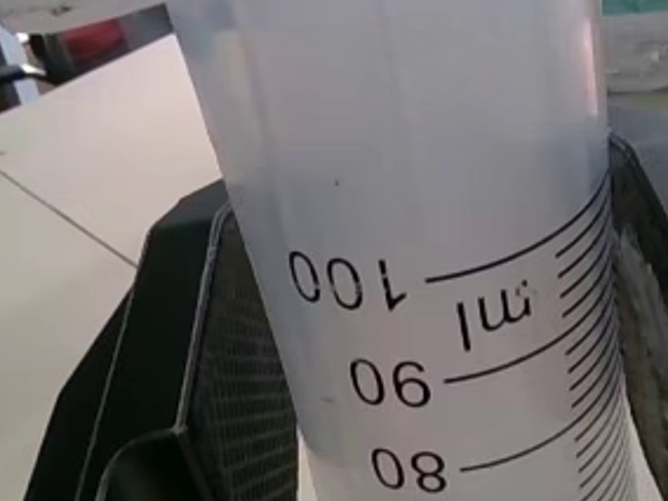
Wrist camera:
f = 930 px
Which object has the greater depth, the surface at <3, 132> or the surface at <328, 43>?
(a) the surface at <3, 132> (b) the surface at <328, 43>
(a)
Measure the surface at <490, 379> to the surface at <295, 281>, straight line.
1.8 centimeters.
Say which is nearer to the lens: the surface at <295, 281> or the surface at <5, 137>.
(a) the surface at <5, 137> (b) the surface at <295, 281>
(b)
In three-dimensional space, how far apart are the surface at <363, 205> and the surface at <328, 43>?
1.3 centimeters.
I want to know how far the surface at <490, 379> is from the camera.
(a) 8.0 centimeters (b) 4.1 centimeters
(a)
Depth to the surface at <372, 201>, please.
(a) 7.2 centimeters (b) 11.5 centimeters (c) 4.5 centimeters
(a)
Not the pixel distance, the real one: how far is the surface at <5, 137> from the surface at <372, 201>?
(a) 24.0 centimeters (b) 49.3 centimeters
(b)
